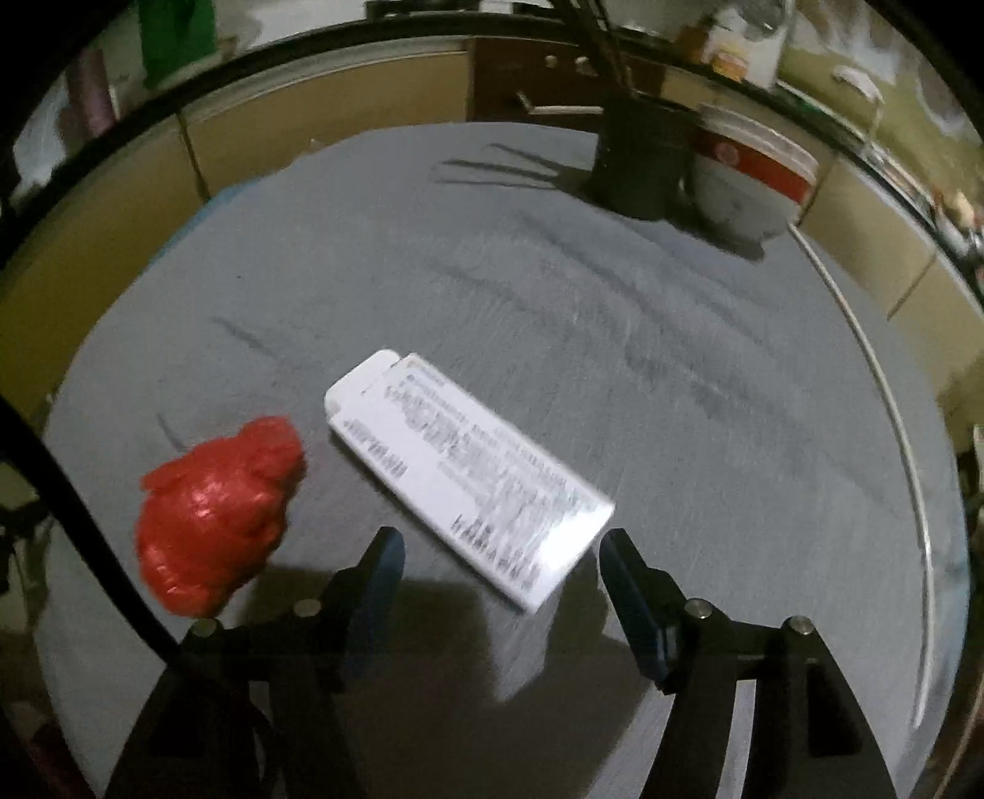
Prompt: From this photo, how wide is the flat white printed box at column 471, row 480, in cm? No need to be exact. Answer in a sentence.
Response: The span of the flat white printed box at column 471, row 480 from edge to edge is 5cm.

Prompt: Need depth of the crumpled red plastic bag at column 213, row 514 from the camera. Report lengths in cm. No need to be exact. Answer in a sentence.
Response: The camera is separated from the crumpled red plastic bag at column 213, row 514 by 9cm.

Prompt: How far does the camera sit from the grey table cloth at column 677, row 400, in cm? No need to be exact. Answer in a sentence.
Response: Looking through the camera, the grey table cloth at column 677, row 400 is about 17cm away.

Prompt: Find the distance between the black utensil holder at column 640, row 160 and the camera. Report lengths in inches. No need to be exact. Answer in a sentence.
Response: The black utensil holder at column 640, row 160 lies at roughly 8in from the camera.

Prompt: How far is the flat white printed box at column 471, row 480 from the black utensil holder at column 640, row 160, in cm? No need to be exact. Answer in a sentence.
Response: As the crow flies, the flat white printed box at column 471, row 480 to the black utensil holder at column 640, row 160 is 26cm.

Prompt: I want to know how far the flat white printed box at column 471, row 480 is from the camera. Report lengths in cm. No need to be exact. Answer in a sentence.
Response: In this image, the depth of the flat white printed box at column 471, row 480 is roughly 13cm.

